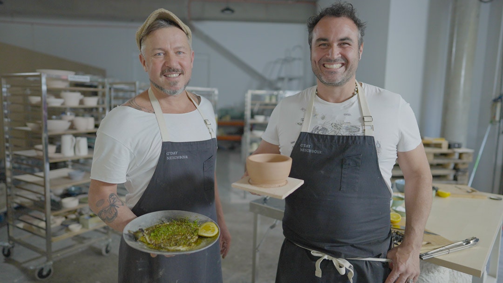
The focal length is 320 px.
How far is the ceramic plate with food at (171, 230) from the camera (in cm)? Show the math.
Edge pixels: (122, 232), (219, 232)
Physical size ≈ 37.3 cm
Size in pixels = 219 − 122 = 97 px
Distance from the camera = focal length × physical size / size in pixels = 320 × 37.3 / 97 = 123.1 cm
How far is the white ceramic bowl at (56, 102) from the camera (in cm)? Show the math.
Edge pixels: (46, 101), (63, 101)
Physical size ≈ 17.4 cm
Size in pixels = 63 − 46 = 17 px
Distance from the camera = focal length × physical size / size in pixels = 320 × 17.4 / 17 = 327.5 cm
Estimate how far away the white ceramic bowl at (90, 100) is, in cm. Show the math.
Edge pixels: (82, 101), (98, 101)
Physical size ≈ 17.0 cm
Size in pixels = 98 − 82 = 16 px
Distance from the camera = focal length × physical size / size in pixels = 320 × 17.0 / 16 = 340.0 cm
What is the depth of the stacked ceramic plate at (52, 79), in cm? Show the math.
Edge pixels: (36, 71), (75, 73)
Physical size ≈ 39.8 cm
Size in pixels = √((75 − 36)² + (73 − 71)²) = 39 px
Distance from the camera = focal length × physical size / size in pixels = 320 × 39.8 / 39 = 326.6 cm
